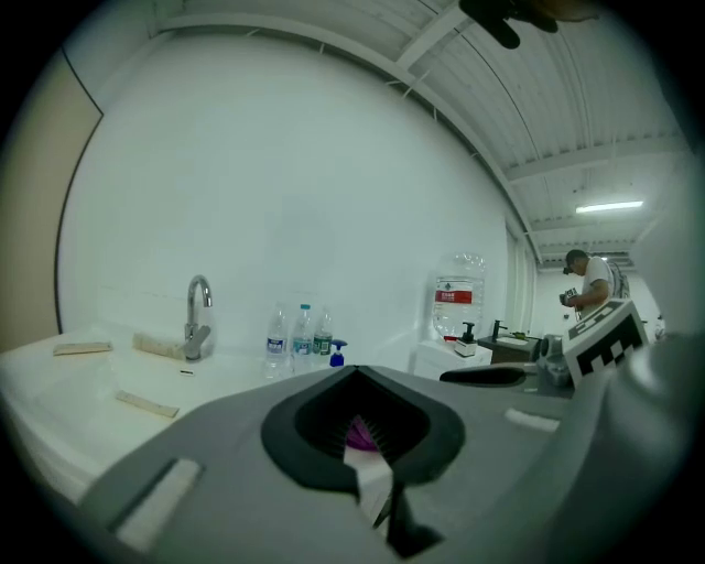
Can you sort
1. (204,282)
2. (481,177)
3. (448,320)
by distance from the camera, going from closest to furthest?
(204,282) < (448,320) < (481,177)

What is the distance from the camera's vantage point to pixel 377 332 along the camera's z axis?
74.7 centimetres

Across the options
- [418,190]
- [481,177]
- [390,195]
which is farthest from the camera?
[481,177]

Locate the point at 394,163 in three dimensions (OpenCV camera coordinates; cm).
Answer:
(23.7, -69.8, 84.2)

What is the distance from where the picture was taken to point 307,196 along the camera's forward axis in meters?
0.612

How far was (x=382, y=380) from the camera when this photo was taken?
85 mm

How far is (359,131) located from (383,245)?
26.47 inches

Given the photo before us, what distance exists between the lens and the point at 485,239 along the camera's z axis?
4.564 feet

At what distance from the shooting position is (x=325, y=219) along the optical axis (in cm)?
64.5

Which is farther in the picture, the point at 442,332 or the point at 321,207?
the point at 442,332

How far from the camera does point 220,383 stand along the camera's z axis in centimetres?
35.5

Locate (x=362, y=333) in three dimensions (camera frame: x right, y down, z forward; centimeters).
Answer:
(3.7, 22.6, 71.1)

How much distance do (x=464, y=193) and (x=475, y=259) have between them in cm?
96.4

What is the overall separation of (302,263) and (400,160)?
0.870 meters

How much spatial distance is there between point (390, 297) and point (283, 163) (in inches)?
29.88

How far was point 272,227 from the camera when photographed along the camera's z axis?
55.0 centimetres

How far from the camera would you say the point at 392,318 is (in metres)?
0.791

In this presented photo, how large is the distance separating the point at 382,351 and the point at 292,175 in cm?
87.8

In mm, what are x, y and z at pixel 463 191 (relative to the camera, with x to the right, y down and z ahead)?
(974, -817, 1225)

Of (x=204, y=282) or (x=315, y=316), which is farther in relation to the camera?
(x=315, y=316)

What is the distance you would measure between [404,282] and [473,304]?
345 mm

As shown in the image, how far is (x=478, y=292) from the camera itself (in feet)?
2.201

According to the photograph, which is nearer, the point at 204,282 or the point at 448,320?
the point at 204,282
